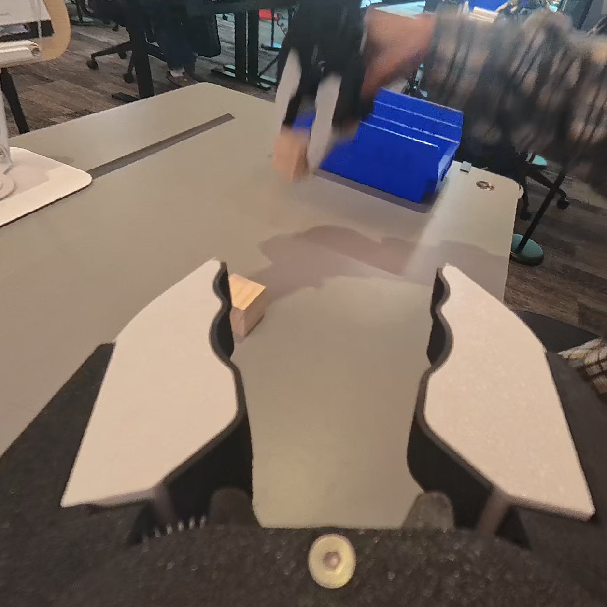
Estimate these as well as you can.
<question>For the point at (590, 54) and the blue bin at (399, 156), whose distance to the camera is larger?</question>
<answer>the blue bin at (399, 156)</answer>
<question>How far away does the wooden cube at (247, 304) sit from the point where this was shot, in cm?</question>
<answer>~37.3 centimeters</answer>
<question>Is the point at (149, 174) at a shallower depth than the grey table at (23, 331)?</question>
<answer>no</answer>
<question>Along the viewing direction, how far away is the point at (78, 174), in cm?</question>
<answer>~57.1 centimeters</answer>
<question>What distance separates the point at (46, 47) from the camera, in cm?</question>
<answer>~48.4 centimeters</answer>
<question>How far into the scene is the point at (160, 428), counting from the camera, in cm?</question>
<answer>~7.3 centimeters</answer>
